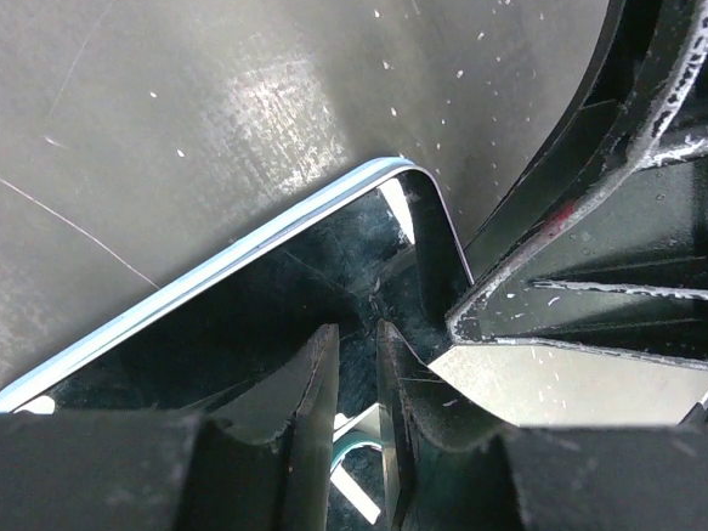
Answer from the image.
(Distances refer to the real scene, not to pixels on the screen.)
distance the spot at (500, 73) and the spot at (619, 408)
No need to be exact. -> Just about 20 cm.
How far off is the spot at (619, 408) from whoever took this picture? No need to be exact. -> 27 cm or so.
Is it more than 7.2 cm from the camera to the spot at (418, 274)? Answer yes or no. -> yes
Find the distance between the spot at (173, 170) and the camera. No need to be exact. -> Approximately 13 cm.
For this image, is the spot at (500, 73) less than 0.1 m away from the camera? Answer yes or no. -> no
